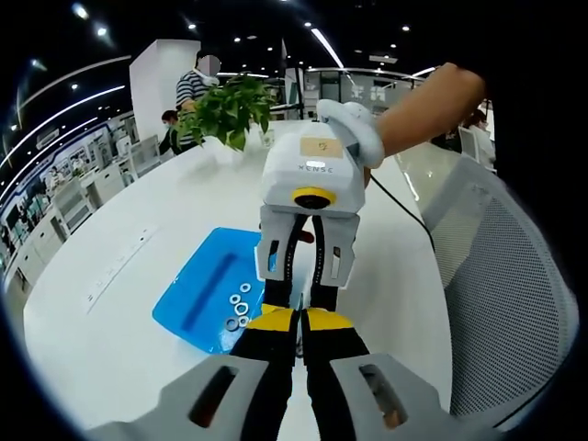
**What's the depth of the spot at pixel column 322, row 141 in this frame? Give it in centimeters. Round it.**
approximately 11 cm

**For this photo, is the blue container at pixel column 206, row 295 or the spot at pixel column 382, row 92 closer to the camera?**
the blue container at pixel column 206, row 295

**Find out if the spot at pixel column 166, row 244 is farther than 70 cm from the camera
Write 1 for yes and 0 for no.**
0

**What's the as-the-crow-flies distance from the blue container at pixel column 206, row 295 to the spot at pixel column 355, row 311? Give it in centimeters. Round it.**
approximately 20 cm

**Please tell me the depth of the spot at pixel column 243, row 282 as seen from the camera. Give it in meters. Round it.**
approximately 0.26 m

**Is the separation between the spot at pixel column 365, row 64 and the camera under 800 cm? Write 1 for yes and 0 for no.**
1

